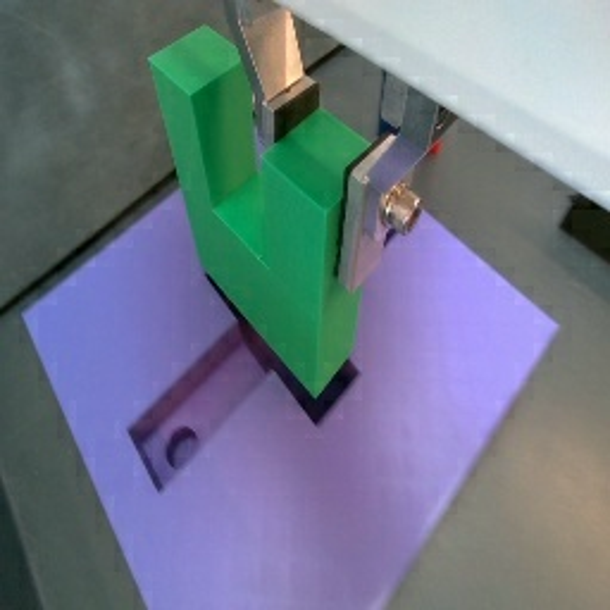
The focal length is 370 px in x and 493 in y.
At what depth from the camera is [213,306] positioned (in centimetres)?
22.9

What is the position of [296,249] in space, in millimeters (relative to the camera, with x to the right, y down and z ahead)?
(0, -16, 137)

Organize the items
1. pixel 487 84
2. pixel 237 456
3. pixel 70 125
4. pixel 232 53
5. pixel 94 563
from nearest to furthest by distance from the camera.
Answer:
pixel 487 84, pixel 232 53, pixel 237 456, pixel 94 563, pixel 70 125

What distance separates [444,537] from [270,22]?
0.218 m

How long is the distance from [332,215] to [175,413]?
151mm

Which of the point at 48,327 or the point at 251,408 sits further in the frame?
the point at 48,327

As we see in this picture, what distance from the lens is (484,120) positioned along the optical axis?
6.7 cm

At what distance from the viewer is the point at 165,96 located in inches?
6.37

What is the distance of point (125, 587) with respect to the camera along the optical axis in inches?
8.44

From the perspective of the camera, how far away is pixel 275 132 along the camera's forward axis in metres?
0.130

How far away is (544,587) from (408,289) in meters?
0.144

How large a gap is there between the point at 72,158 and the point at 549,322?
36.4 cm

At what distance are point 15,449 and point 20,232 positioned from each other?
0.429ft

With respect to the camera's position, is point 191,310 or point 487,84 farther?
point 191,310

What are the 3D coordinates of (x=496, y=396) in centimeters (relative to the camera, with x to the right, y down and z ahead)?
(10.5, 3.5, 19.5)

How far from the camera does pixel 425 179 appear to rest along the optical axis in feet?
1.113

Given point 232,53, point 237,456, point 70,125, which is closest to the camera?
point 232,53

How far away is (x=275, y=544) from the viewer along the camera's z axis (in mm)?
172

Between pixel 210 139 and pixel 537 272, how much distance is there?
262mm

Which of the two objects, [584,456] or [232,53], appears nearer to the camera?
[232,53]

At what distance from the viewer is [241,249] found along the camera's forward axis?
0.176 m

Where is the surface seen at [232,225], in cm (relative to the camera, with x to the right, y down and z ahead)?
(-3.1, -2.9, 17.7)

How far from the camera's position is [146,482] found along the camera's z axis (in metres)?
0.187
